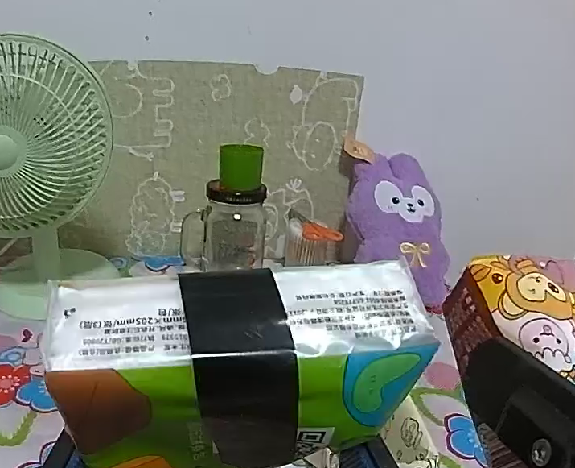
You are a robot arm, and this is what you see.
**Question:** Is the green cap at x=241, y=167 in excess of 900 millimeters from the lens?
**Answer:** no

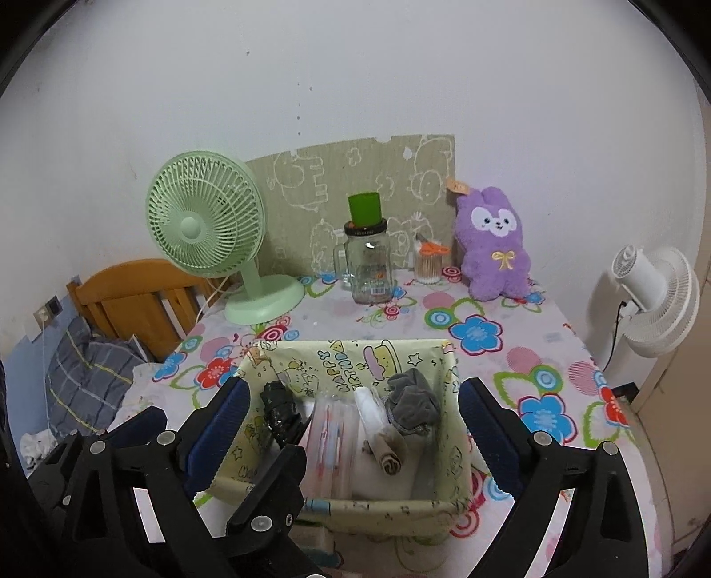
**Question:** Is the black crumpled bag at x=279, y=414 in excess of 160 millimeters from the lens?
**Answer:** yes

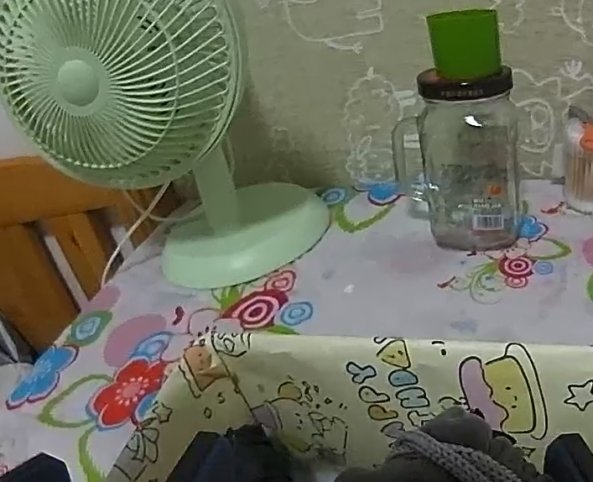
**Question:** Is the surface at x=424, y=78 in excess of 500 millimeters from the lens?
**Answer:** no

